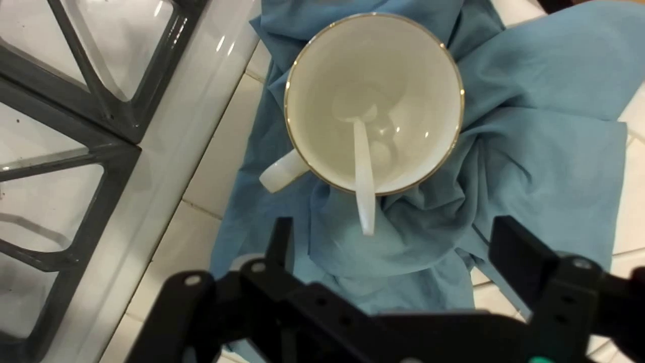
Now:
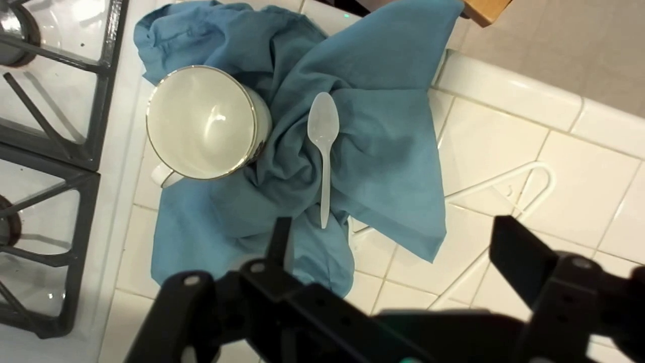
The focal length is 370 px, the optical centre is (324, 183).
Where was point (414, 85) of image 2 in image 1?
[601, 112]
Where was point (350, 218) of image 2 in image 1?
[476, 267]
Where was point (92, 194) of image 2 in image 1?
[123, 175]
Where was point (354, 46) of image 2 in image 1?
[552, 44]
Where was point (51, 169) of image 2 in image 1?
[70, 128]
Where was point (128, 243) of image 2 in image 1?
[159, 252]
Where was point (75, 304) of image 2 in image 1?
[57, 324]
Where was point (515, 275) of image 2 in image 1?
on the gripper
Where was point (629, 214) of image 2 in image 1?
out of view
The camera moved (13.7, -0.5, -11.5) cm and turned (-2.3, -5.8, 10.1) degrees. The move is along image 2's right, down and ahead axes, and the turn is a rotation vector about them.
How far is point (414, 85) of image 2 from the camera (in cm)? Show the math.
Match in image 1: (601, 112)
Lens distortion: small
Without the rotation = (601, 112) rotated by (2.3, 5.8, -10.1) degrees = (648, 34)
Parallax in x = 648 - 414 = 234 px
Pixels from centre = 648 - 324 = 324 px
Depth = (focal length * move right - pixels from centre * move ahead) / parallax = (370 * 13.7 - 324 * (-11.5)) / 234 = (5069 - (-3726)) / 234 = 8795 / 234 = 37.6 cm
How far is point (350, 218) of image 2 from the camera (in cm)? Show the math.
Match in image 1: (476, 267)
Lens distortion: small
Without the rotation = (476, 267) rotated by (2.3, 5.8, -10.1) degrees = (532, 223)
Parallax in x = 532 - 350 = 182 px
Pixels from centre = 532 - 324 = 208 px
Depth = (focal length * move right - pixels from centre * move ahead) / parallax = (370 * 13.7 - 208 * (-11.5)) / 182 = (5069 - (-2392)) / 182 = 7461 / 182 = 41.0 cm
